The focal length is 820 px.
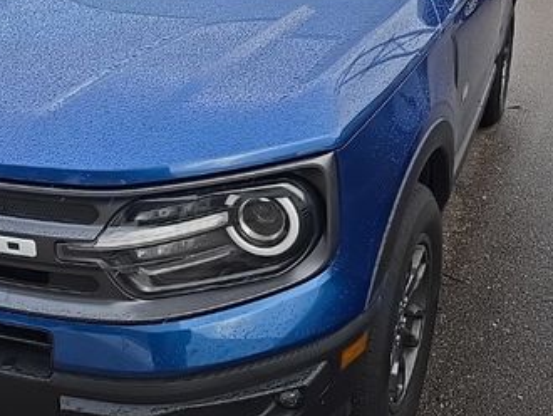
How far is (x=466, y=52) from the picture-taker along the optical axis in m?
3.13

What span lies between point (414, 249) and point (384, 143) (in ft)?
1.36

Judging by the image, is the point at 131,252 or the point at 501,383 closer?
the point at 131,252

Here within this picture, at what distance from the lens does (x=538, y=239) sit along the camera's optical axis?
3951 millimetres

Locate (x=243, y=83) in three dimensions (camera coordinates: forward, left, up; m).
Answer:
(1.97, 0.08, 0.30)

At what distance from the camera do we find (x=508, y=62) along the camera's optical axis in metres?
5.49

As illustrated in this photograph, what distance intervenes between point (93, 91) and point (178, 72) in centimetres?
23

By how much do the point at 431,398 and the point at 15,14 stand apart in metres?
1.89

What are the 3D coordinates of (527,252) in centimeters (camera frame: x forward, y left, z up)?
(382, -113, -19)

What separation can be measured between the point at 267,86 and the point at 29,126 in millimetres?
566

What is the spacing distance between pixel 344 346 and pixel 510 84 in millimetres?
4949

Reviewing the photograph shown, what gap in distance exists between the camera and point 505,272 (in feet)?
12.0

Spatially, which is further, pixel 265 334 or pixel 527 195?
pixel 527 195

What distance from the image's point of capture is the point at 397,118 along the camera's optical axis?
2.14m

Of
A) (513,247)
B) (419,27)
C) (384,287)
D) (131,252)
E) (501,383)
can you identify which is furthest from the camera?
(513,247)

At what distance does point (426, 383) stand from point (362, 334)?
104 cm

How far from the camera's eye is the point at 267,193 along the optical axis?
69.6 inches

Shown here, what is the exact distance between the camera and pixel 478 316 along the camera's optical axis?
3.33m

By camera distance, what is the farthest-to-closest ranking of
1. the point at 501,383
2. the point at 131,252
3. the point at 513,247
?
the point at 513,247 > the point at 501,383 > the point at 131,252

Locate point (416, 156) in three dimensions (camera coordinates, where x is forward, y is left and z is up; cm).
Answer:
(228, -38, 14)

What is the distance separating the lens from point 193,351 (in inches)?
69.4

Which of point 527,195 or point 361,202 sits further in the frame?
point 527,195

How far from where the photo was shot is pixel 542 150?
16.5ft
